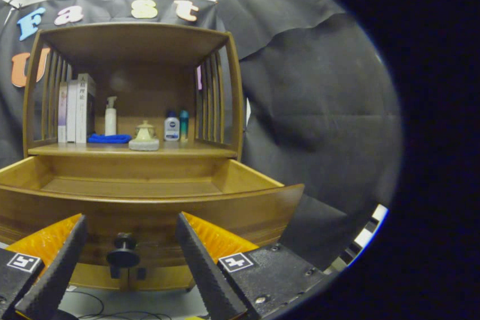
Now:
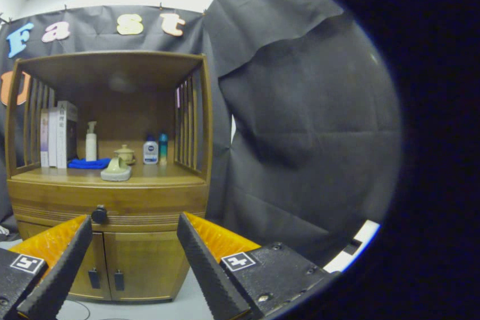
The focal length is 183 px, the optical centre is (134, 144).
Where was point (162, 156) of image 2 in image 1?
[183, 133]
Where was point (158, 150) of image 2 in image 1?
[179, 127]
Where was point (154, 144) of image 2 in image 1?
[176, 120]
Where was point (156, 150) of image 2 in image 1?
[177, 127]
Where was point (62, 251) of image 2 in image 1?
on the gripper
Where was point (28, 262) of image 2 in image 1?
on the gripper
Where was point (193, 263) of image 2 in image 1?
on the gripper
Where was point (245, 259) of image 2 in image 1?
on the gripper
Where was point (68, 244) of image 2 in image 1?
on the gripper
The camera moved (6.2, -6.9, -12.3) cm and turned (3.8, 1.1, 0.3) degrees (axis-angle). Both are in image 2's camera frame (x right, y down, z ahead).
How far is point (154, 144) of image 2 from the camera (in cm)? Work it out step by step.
Match in image 1: (176, 120)
Lens distortion: too large to triangulate
Depth by eye ≈ 82.4 cm
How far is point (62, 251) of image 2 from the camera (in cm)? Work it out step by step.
Match in image 1: it moves with the camera, so can't triangulate
Depth by eye ≈ 8.6 cm
